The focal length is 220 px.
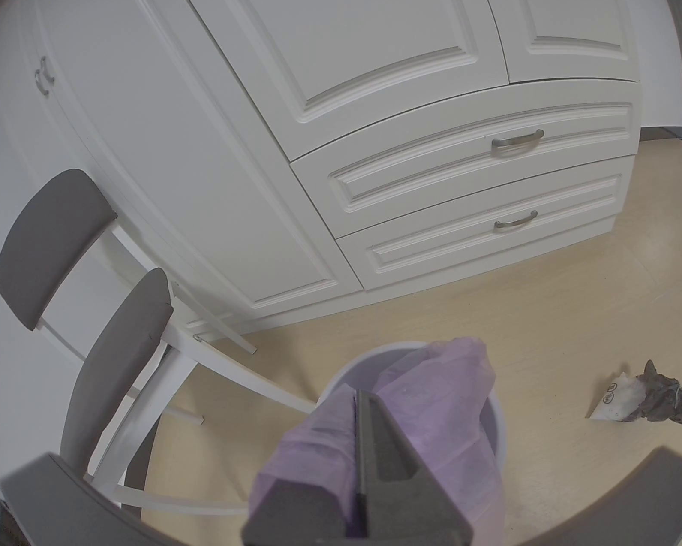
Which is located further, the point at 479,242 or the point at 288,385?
the point at 288,385

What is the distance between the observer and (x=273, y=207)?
0.426m

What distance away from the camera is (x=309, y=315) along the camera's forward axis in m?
0.691

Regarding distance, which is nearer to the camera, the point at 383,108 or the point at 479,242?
the point at 383,108

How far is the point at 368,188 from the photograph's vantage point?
39.0cm

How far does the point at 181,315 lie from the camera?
0.739m

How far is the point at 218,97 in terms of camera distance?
0.277 m

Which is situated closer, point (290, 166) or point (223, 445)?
point (290, 166)

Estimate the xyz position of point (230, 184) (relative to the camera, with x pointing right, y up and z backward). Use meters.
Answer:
(-0.214, 0.172, -0.390)

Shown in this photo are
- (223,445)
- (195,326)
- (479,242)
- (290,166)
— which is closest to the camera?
(290,166)

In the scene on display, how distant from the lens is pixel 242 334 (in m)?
0.815

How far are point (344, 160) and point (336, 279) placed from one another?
0.297 metres

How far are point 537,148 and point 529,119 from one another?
0.062 meters

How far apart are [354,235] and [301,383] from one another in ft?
1.380

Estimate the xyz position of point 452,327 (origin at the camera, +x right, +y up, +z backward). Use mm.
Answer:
(269, -131, -487)

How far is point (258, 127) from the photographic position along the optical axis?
1.043ft

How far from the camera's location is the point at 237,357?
0.754 m

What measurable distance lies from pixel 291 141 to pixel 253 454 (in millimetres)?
732

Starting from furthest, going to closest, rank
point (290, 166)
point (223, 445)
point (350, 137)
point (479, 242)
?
point (223, 445)
point (479, 242)
point (290, 166)
point (350, 137)

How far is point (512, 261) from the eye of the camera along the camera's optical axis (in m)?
0.502

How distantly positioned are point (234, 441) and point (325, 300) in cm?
50.8

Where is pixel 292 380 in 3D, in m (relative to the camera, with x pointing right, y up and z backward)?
(-0.140, -0.304, -0.587)

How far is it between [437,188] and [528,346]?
0.385 metres
